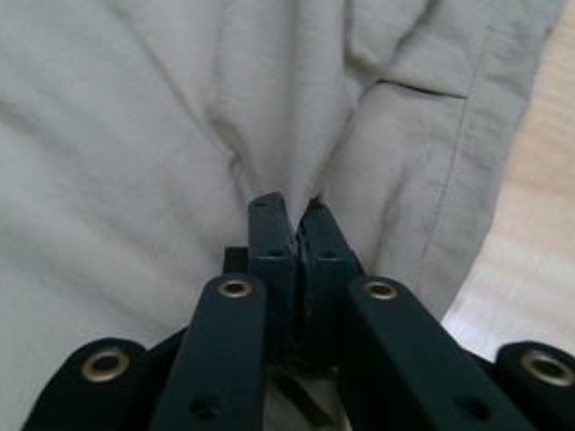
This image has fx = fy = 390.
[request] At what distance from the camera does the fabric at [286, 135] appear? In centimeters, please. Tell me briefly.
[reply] About 11.4 cm from the camera.
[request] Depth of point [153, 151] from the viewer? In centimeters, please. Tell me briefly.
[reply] Depth: 10.9 cm.
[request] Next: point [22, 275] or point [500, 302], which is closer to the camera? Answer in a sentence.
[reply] That would be point [22, 275].
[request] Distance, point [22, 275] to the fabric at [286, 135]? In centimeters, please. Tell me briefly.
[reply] 7.9 cm
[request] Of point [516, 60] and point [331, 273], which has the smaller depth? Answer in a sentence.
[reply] Point [331, 273] is nearer.
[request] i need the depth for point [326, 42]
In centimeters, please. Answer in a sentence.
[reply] It's roughly 12.8 cm from the lens.
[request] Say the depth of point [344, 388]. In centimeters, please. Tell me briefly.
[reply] Around 7.7 cm.
